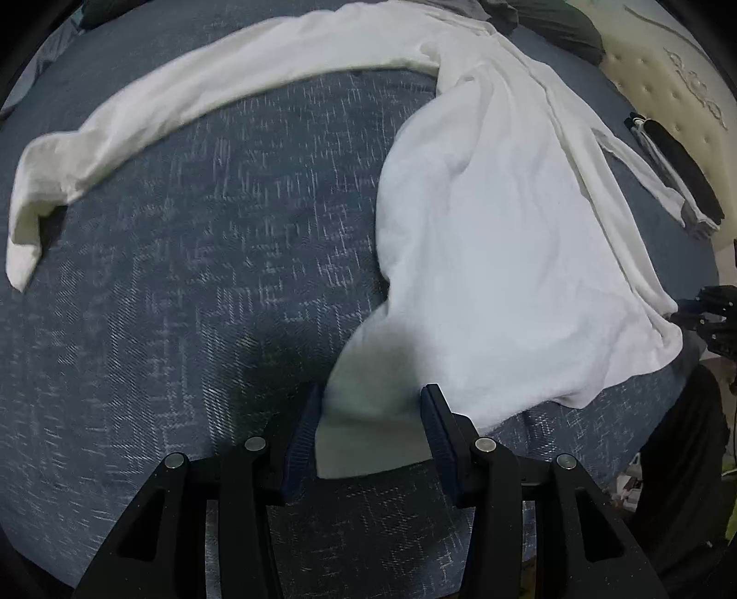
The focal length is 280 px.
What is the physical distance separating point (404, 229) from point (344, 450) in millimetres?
108

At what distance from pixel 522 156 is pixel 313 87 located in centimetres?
19.2

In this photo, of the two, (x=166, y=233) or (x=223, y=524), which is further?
(x=166, y=233)

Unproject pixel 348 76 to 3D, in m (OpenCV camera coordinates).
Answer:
(-0.018, -0.196, 0.171)

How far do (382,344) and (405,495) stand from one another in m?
0.072

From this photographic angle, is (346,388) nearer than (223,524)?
No

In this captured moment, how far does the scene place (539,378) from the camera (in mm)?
134

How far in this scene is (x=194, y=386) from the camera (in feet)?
0.335

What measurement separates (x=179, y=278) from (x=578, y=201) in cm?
34.0

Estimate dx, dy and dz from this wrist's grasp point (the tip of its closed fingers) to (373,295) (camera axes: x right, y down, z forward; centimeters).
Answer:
(0.2, -4.4, 0.6)

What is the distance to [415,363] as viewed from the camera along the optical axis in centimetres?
12.5

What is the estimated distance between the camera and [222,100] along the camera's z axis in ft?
0.445

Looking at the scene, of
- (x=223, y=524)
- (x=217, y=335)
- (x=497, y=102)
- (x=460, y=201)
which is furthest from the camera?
(x=497, y=102)

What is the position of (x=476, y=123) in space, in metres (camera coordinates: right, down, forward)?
(0.087, -0.155, 0.179)

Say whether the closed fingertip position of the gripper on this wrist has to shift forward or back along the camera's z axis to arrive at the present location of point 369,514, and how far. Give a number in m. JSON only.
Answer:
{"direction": "back", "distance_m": 0.026}

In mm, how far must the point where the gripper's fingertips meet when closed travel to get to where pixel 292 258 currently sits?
73

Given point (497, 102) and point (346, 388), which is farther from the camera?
point (497, 102)

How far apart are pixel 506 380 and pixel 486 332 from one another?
1.08 inches

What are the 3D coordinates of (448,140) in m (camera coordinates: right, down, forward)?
(0.056, -0.123, 0.167)

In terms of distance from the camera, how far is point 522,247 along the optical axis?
0.167 meters

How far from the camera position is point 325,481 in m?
0.106

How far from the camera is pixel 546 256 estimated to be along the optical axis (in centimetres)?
17.3

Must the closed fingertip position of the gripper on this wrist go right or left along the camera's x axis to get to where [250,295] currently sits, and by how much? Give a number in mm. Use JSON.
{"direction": "left", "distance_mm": 55}

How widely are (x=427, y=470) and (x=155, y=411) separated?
12.8cm

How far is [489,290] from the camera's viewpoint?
5.78 inches

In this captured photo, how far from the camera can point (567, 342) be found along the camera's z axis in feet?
0.492

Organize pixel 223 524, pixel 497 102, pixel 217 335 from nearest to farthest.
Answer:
pixel 223 524
pixel 217 335
pixel 497 102
